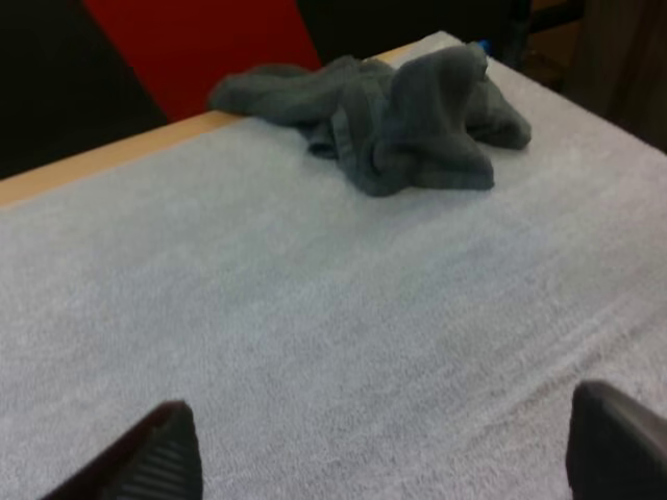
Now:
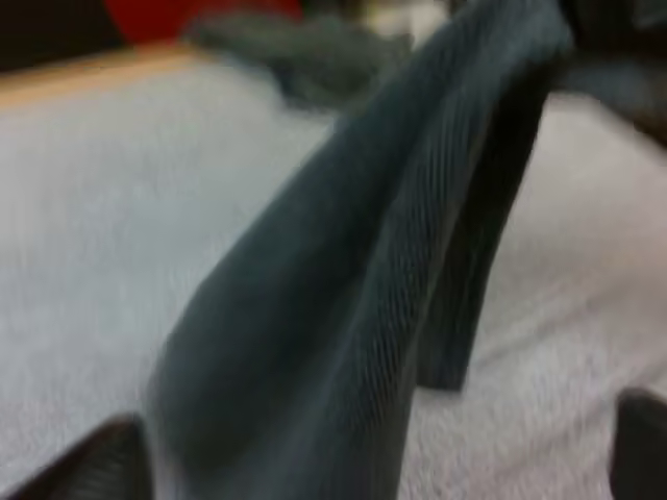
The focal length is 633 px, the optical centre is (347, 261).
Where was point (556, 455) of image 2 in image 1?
out of view
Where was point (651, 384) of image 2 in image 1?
out of view
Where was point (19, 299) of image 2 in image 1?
[85, 399]
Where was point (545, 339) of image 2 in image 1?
hidden
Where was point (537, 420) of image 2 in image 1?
hidden
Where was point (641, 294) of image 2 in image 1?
out of view
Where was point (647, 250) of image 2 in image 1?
out of view
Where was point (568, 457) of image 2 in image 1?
out of view
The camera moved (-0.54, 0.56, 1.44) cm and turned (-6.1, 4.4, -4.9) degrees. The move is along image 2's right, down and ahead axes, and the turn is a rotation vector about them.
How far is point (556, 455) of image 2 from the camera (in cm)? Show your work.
Match in image 1: out of view, so can't triangulate
Estimated depth ≈ 36.1 cm
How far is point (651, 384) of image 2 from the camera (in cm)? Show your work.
Match in image 1: out of view, so can't triangulate
Estimated depth ≈ 39.7 cm
